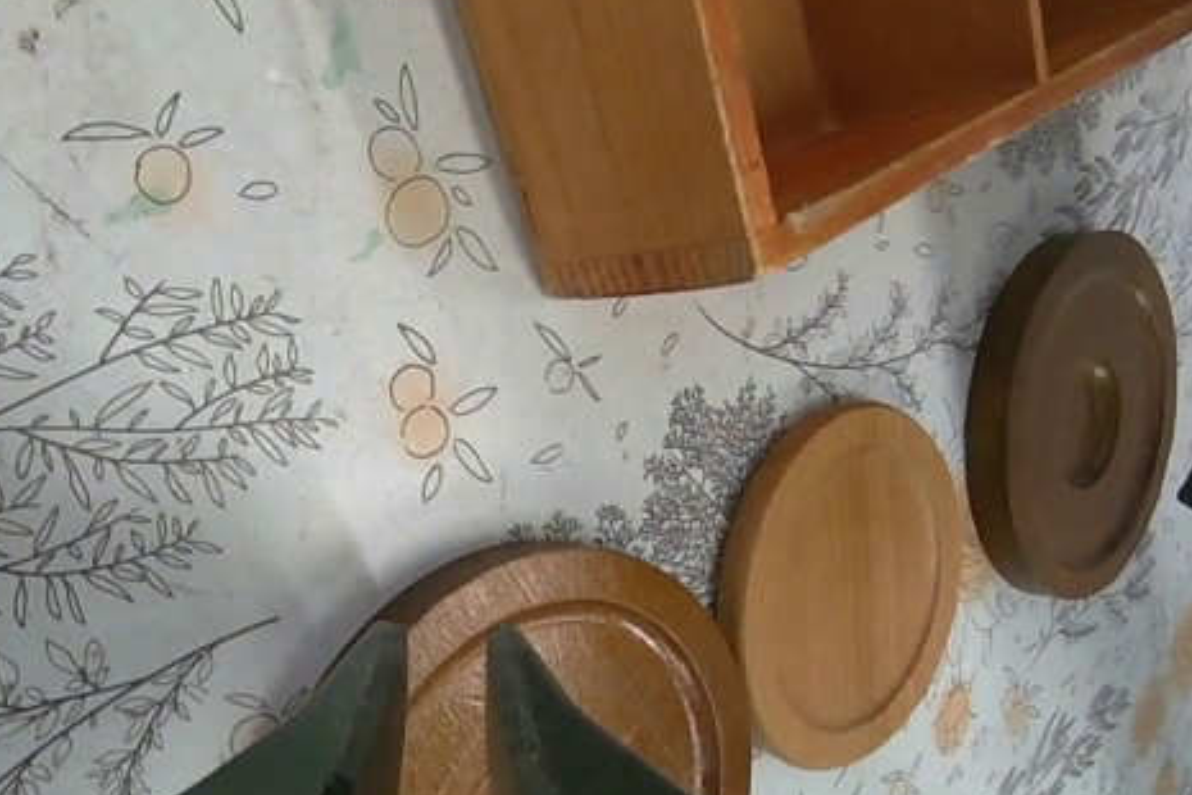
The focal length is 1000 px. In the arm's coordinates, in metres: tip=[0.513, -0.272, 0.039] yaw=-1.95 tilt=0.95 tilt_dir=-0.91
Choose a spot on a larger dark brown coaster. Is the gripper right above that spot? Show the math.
Larger dark brown coaster: at (1070, 411)
Going straight down, the gripper lands at: (360, 613)
Offset right in the image ≈ 0.232 m
Offset up in the image ≈ 0.036 m
Image right, in the arm's axes = (cos(yaw), sin(yaw)) = (cos(-1.95), sin(-1.95)) = (-0.370, -0.929)
Image up, in the arm's axes = (-sin(yaw), cos(yaw)) = (0.929, -0.370)
Move = offset right · image right + offset up · image up = 0.232 · (-0.370, -0.929) + 0.036 · (0.929, -0.370) = (-0.052, -0.229) m
New position = tip + move = (0.513, -0.272) + (-0.052, -0.229) = (0.461, -0.501) m
Distance to move = √((-0.052)² + (-0.229)²) = 0.235 m
Lined up (within 0.02 m)? 0.235 ≥ 0.02, so no
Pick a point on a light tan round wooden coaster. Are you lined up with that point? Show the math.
Light tan round wooden coaster: at (844, 544)
Going straight down, the gripper lands at: (360, 613)
Offset right in the image ≈ 0.126 m
Offset up in the image ≈ 0.003 m
Image right, in the arm's axes = (cos(yaw), sin(yaw)) = (cos(-1.95), sin(-1.95)) = (-0.370, -0.929)
Image up, in the arm's axes = (-sin(yaw), cos(yaw)) = (0.929, -0.370)
Move = offset right · image right + offset up · image up = 0.126 · (-0.370, -0.929) + 0.003 · (0.929, -0.370) = (-0.044, -0.118) m
New position = tip + move = (0.513, -0.272) + (-0.044, -0.118) = (0.469, -0.390) m
Distance to move = √((-0.044)² + (-0.118)²) = 0.126 m
Lined up (within 0.02 m)? 0.126 ≥ 0.02, so no
